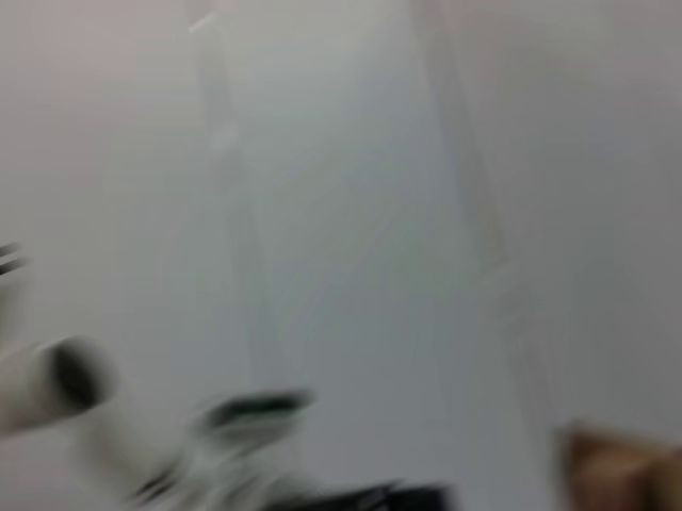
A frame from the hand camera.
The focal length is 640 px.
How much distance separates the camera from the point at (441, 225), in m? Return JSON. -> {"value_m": 0.767}
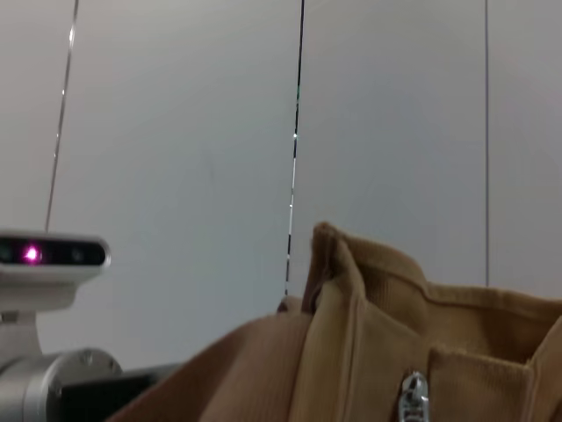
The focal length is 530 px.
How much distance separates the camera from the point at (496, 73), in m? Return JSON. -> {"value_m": 0.633}
